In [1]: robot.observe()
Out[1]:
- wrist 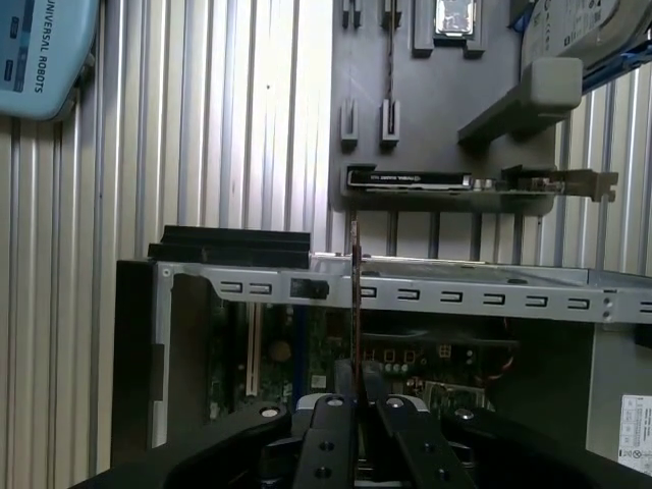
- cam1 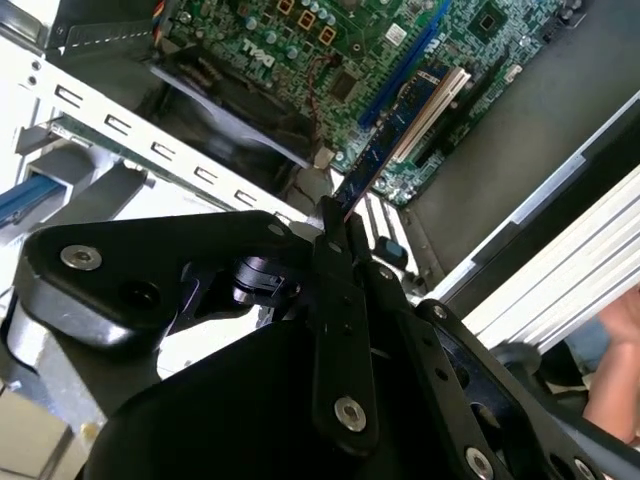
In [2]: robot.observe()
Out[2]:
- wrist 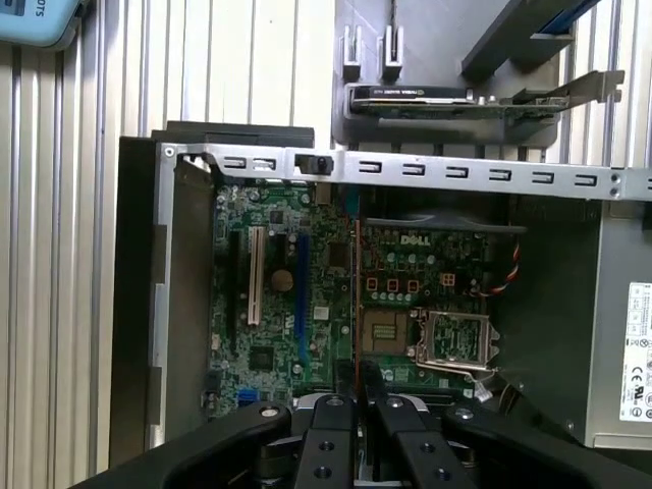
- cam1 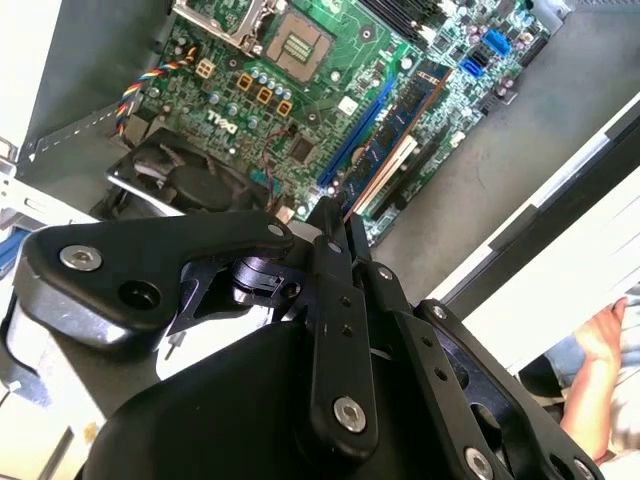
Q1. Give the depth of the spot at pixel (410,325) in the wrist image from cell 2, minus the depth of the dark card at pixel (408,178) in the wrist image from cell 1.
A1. 6.9 cm

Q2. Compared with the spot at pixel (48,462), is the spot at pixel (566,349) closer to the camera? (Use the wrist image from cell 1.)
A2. yes

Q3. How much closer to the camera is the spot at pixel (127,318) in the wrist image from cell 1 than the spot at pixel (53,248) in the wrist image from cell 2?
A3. 17.0 cm

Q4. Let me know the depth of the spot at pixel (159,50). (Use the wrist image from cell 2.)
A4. ~36.7 cm

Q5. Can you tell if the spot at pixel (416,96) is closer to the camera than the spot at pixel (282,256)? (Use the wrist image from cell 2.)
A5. yes

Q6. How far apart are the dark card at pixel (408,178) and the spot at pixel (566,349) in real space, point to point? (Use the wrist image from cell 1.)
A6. ~15.2 cm

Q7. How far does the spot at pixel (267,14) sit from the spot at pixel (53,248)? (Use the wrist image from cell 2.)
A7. ~29.6 cm

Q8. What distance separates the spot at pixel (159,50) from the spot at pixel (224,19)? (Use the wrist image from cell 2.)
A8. ~6.6 cm

